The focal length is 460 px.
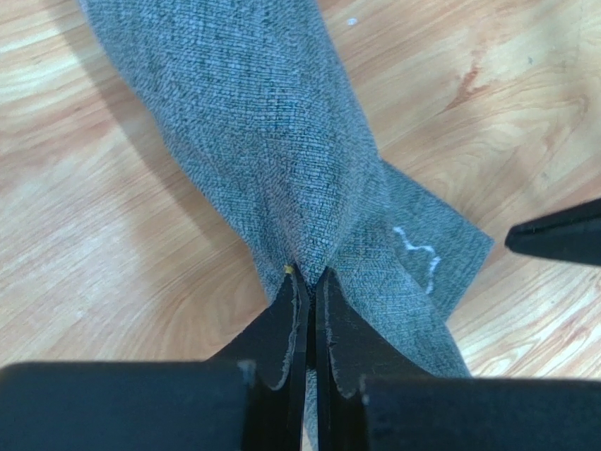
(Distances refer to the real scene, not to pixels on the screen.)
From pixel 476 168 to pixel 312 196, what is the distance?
114 millimetres

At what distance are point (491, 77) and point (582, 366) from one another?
0.532ft

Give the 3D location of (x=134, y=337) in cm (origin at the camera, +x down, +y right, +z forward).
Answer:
(4.2, -6.2, 17.4)

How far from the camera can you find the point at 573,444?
0.030 metres

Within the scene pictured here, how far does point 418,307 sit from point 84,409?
0.153 metres

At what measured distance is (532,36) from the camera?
0.680 feet

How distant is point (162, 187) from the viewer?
6.72 inches

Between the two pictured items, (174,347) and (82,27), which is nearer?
(82,27)

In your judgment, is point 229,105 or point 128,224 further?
point 128,224

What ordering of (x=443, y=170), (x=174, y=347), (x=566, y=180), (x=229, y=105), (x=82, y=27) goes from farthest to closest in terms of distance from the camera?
(x=566, y=180) > (x=443, y=170) > (x=174, y=347) > (x=82, y=27) > (x=229, y=105)

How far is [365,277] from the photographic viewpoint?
0.156m

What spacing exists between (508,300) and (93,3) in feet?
0.689

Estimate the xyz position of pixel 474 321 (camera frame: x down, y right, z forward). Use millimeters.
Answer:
(46, 84, 217)

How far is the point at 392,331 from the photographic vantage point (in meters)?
0.165

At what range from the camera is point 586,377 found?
243mm

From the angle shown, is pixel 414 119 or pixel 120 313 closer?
pixel 120 313

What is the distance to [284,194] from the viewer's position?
0.128 metres

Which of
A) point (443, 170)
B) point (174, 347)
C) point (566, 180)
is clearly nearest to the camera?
point (174, 347)

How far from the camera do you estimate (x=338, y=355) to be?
0.080 meters

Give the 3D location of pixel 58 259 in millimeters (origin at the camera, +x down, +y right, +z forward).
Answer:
(12, -85, 164)

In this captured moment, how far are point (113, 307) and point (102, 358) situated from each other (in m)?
0.019

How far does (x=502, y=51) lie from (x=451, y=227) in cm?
8.4

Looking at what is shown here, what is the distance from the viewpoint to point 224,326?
18.3cm
